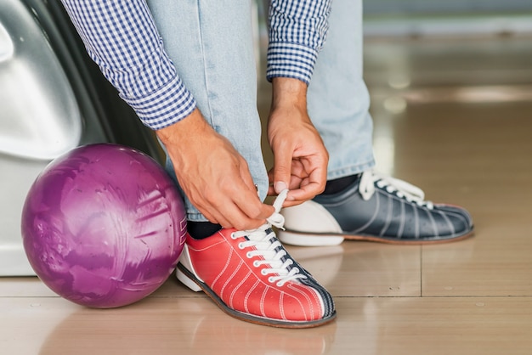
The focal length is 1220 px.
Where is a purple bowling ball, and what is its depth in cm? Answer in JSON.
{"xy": [103, 225], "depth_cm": 157.2}
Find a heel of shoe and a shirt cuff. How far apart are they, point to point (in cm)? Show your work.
Heel of shoe: at (308, 239), depth ≈ 189.6 cm
Shirt cuff: at (164, 105), depth ≈ 153.2 cm
Gap in the image plane ≈ 27.0 cm
Depth gap = 189.6 - 153.2 = 36.4 cm
Distance = √(gap in the image plane² + depth gap²) = √(27.0² + 36.4²) = 45.3 cm
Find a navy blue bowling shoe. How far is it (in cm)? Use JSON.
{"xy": [375, 215], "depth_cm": 189.6}
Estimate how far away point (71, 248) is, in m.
1.570
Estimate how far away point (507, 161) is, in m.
2.363
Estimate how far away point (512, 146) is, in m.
2.498
